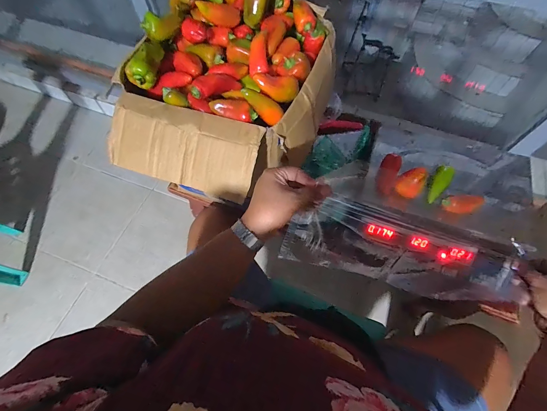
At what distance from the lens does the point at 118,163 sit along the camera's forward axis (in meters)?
0.46

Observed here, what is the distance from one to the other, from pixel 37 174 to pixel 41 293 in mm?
585

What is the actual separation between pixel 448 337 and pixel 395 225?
25.3 cm

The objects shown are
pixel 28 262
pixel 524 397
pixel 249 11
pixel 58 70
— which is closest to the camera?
pixel 524 397

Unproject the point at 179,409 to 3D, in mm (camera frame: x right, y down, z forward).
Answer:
(-59, 127, 168)

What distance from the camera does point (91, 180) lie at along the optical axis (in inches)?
48.71

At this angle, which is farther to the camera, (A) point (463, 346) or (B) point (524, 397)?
(A) point (463, 346)

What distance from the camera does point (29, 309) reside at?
1.06m

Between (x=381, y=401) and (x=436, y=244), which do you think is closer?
(x=381, y=401)

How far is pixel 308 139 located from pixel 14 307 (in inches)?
50.91

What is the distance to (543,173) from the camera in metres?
1.12

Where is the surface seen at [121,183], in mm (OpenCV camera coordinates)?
(-697, -100, 1242)

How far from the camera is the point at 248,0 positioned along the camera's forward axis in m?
0.48

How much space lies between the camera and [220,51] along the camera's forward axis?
49.2cm

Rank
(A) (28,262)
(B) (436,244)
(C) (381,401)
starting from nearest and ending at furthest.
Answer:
(C) (381,401) → (B) (436,244) → (A) (28,262)

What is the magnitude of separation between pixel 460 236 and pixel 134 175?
119.8 cm

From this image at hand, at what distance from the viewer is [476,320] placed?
0.66 m

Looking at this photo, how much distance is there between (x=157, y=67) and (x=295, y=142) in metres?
0.27

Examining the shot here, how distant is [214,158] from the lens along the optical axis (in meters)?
0.42

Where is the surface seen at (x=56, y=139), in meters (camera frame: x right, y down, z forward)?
(-1.116, -0.340, 1.388)

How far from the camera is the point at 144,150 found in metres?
0.44

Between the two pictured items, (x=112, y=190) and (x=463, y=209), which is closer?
(x=463, y=209)

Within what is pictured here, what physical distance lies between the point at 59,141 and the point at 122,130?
1.28 meters
